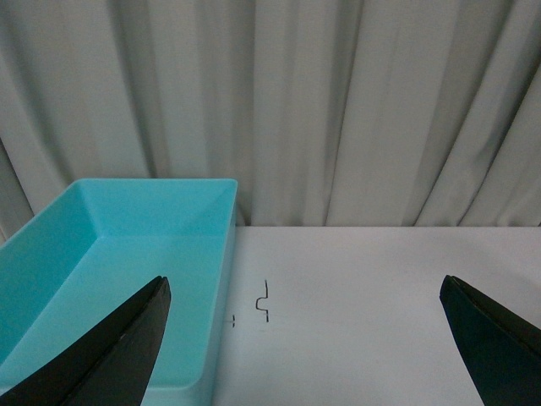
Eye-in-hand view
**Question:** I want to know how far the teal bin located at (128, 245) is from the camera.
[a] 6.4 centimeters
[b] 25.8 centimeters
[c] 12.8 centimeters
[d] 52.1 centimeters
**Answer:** [d]

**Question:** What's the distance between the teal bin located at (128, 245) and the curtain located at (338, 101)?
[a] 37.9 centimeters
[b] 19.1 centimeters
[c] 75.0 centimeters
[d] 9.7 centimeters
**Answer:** [a]

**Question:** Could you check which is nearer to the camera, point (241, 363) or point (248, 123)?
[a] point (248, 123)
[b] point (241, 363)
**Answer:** [b]

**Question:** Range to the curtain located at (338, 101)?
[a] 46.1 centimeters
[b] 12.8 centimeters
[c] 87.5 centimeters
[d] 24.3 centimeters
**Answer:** [a]

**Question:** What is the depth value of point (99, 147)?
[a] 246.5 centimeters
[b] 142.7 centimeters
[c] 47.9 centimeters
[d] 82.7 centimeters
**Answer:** [c]

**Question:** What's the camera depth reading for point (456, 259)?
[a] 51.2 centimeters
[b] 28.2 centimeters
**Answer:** [a]

